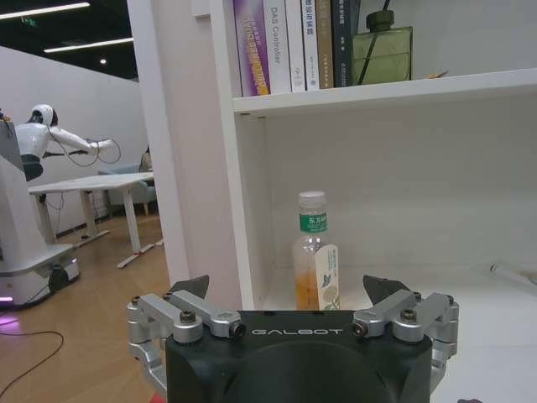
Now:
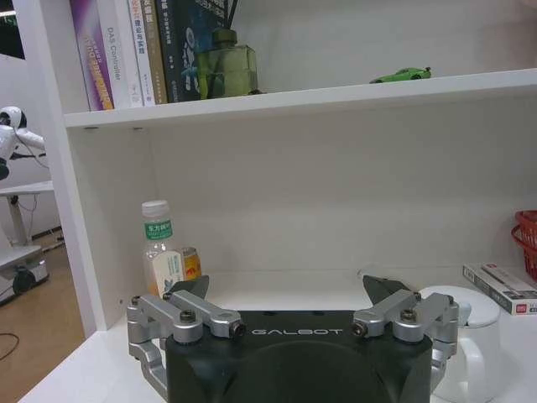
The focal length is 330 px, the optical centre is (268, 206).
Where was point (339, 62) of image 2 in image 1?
[479, 48]
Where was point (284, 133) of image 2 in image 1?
[413, 123]
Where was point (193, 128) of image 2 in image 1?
[313, 118]
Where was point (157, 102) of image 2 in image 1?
[322, 87]
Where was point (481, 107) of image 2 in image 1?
out of view
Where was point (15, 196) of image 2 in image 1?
[43, 194]
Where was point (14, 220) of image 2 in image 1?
[43, 218]
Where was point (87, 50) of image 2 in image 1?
[246, 32]
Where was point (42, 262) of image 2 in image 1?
[74, 260]
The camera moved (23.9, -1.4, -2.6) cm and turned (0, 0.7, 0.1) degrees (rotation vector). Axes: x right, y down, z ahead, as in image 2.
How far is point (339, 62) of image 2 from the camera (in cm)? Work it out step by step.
In image 1: (479, 48)
Lens distortion: small
With the camera's turn undone = (479, 48) rotated by (0, -0.7, -0.1) degrees = (473, 49)
Shift in x = 473 - 339 = 134 px
Pixels from centre = 473 - 268 = 205 px
Depth = (focal length * move right - pixels from centre * move ahead) / shift = (330 * 23.9 - 205 * (-2.6)) / 134 = (7887 - (-533)) / 134 = 8420 / 134 = 62.8 cm
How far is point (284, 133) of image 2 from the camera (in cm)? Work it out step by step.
In image 1: (413, 123)
Lens distortion: small
With the camera's turn undone = (413, 123) rotated by (0, -0.7, -0.1) degrees = (408, 123)
Shift in x = 408 - 284 = 124 px
Pixels from centre = 408 - 268 = 140 px
Depth = (focal length * move right - pixels from centre * move ahead) / shift = (330 * 23.9 - 140 * (-2.6)) / 124 = (7887 - (-364)) / 124 = 8251 / 124 = 66.5 cm
